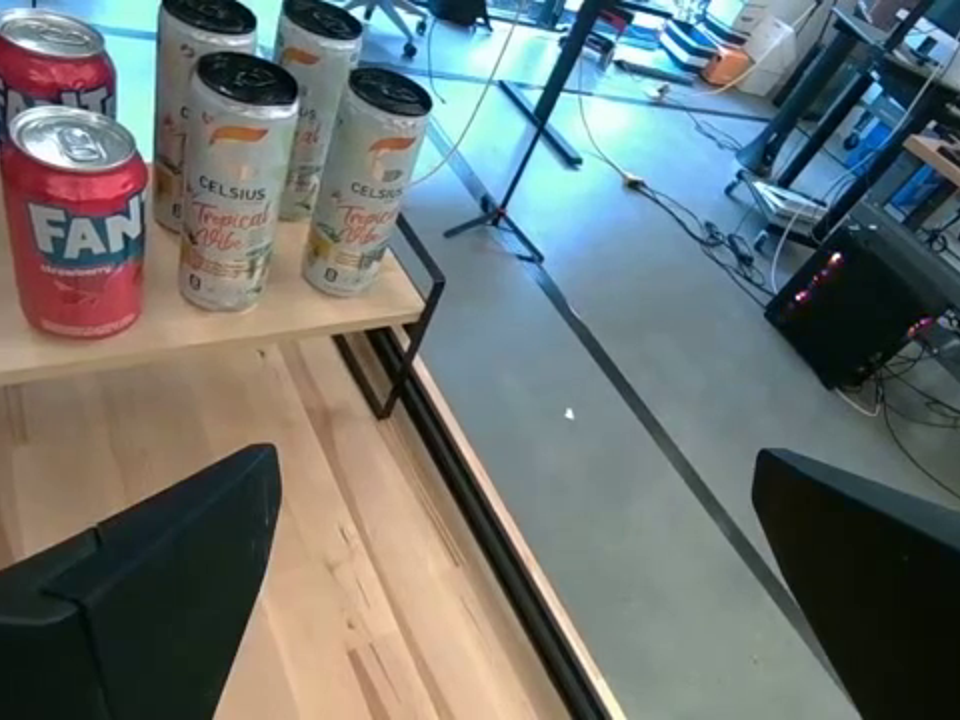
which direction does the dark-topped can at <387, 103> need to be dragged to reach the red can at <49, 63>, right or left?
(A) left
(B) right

A

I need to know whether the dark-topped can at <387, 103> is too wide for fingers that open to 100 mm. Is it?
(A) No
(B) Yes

A

